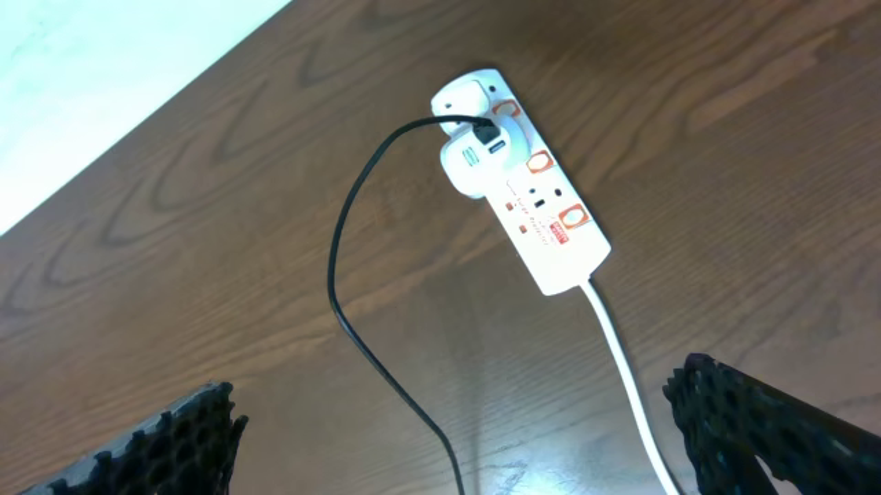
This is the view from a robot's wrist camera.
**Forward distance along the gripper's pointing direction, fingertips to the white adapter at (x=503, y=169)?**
around 27.3 cm

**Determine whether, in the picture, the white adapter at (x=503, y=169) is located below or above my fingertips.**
above

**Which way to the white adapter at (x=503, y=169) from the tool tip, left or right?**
right

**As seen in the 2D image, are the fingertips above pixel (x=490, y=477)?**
yes

